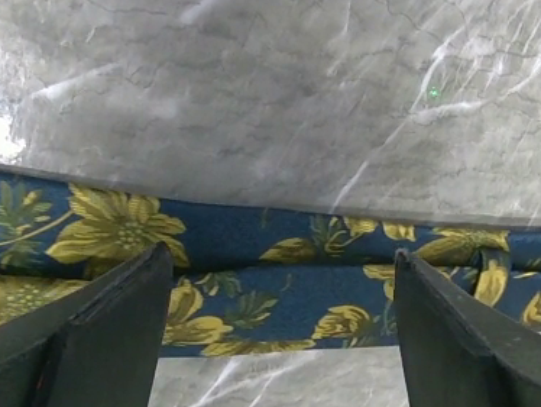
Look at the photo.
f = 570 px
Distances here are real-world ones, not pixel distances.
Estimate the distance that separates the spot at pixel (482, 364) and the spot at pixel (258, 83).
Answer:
120 millimeters or so.
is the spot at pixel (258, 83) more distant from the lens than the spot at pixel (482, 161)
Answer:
No
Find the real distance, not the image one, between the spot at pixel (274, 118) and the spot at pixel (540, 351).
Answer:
~118 millimeters
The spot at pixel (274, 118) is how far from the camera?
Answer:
Around 182 millimeters.
